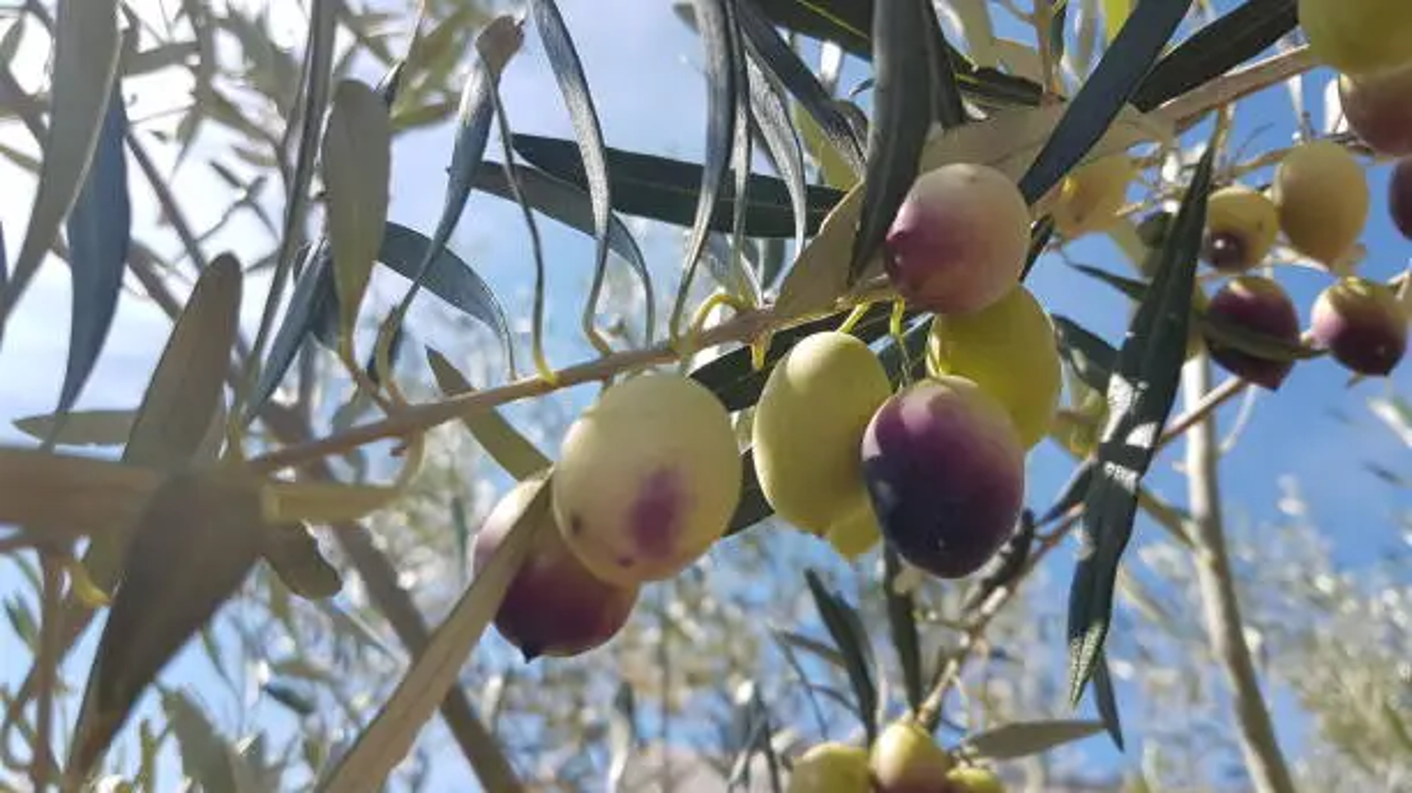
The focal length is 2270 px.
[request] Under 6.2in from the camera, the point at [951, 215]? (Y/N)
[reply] N.
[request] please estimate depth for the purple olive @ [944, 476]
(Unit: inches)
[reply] About 9.8in.
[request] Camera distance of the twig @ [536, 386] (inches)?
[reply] About 10.3in.
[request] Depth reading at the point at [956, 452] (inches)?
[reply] About 9.9in.
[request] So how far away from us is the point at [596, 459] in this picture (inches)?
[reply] About 9.5in.
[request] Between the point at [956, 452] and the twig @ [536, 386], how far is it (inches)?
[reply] About 1.9in.
